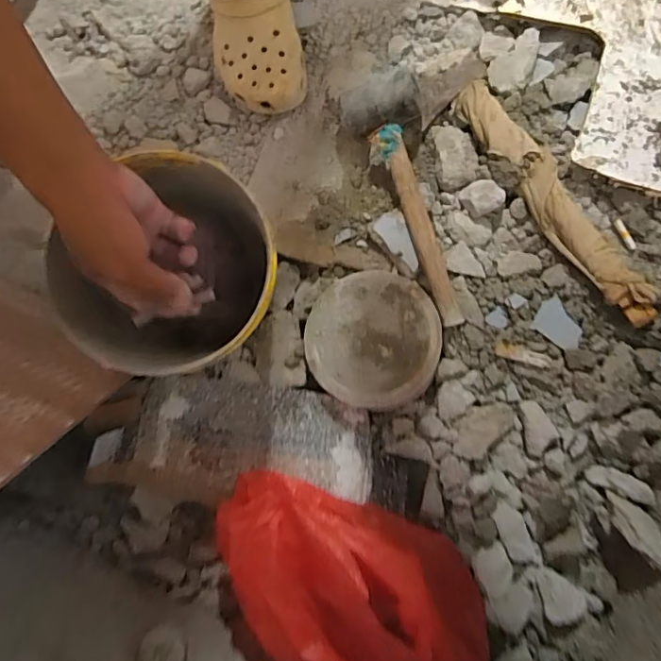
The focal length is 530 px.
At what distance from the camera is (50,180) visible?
1.106ft

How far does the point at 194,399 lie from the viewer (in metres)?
0.618

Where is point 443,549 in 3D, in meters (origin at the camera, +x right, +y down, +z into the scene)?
(0.119, 0.226, 0.584)

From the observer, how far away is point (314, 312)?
0.616 meters

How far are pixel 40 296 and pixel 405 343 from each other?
0.427 m

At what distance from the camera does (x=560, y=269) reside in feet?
1.957

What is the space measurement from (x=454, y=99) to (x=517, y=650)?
0.624 metres

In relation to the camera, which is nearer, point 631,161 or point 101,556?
point 631,161

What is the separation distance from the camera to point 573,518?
60.3 cm

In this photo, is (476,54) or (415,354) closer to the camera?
(415,354)

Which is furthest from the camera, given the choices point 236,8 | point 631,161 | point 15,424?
point 236,8

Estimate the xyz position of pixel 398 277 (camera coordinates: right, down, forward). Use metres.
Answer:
(0.080, -0.064, 0.612)

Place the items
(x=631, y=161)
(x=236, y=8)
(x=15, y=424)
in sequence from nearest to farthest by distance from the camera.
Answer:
(x=15, y=424) < (x=631, y=161) < (x=236, y=8)

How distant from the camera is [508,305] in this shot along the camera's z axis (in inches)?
23.86

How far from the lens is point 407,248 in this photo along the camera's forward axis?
1.998 ft

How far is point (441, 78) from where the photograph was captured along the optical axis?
2.081 ft

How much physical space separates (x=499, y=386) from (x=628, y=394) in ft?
0.427

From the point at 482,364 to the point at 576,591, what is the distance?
25.4cm

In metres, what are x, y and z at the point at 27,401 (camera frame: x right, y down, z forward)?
(-0.270, 0.061, 0.491)

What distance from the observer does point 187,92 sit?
682 mm

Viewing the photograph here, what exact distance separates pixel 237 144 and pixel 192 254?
0.290 metres

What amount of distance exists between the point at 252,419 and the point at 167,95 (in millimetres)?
440

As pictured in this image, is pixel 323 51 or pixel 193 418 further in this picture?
pixel 323 51
